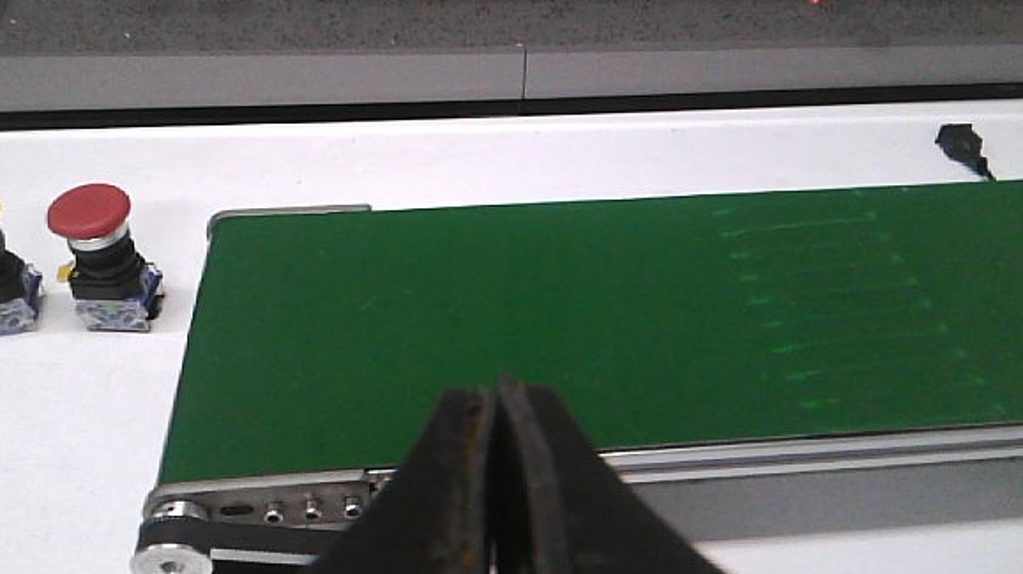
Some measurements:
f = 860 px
Q1. If a spotlight sweeping sideways lit the belt at (631, 320) first and then the red button at (92, 214), which way was it moving, right or left?
A1. Left.

Q2. Which appears later when sweeping across the photo from right to left, the belt at (631, 320) or the small metal roller at (174, 566)?
A2. The small metal roller.

Q3. If rows were numbered upward starting from the bottom edge, which of the red button at (92, 214) or the small metal roller at (174, 566) would be in a higher-numbered row?
A3. The red button.

